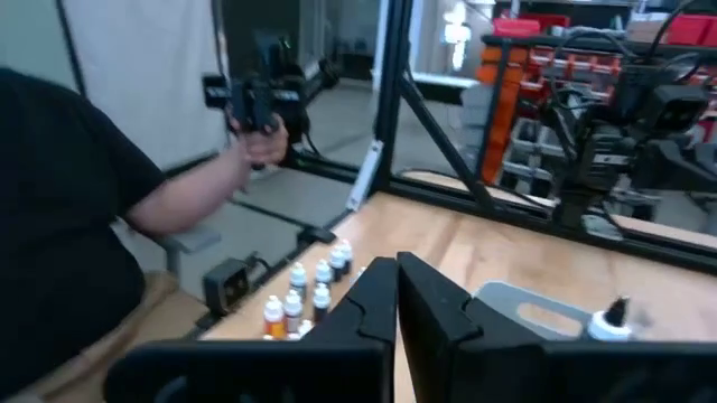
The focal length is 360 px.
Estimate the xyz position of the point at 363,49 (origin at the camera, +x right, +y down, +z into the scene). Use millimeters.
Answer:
(46, -2111, 4942)

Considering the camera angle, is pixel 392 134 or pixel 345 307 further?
pixel 392 134

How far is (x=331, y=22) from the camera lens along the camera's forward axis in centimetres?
498.9

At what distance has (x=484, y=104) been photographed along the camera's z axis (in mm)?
2506

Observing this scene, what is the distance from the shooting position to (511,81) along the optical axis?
89.22 inches

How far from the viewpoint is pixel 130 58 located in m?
1.85

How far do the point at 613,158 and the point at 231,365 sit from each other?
0.52 meters

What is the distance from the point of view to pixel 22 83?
58.6cm

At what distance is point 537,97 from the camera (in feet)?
6.85

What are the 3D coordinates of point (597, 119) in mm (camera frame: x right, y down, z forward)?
(354, -128, 538)

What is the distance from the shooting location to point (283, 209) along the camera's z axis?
2.43 metres

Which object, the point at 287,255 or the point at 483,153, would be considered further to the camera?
the point at 483,153

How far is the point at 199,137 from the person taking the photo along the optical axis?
2.34 m

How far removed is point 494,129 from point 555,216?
1.98m

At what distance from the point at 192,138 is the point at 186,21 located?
0.67 metres

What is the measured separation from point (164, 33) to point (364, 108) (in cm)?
336.2

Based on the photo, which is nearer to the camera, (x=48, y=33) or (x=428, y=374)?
(x=428, y=374)
